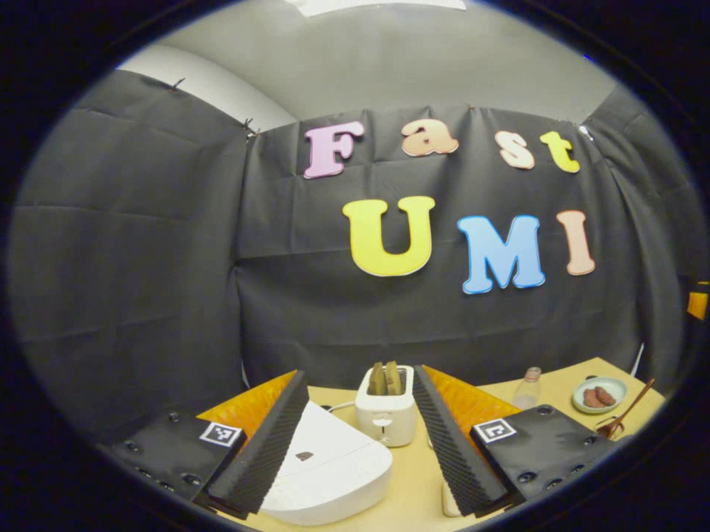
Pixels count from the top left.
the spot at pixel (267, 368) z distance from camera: 0.751 meters.
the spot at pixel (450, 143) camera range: 0.689 meters.
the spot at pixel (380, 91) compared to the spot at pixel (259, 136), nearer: The spot at pixel (259, 136).
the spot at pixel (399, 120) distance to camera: 0.723 meters.
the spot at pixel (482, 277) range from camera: 0.630 meters.
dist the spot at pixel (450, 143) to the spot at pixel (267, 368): 1.138 meters.
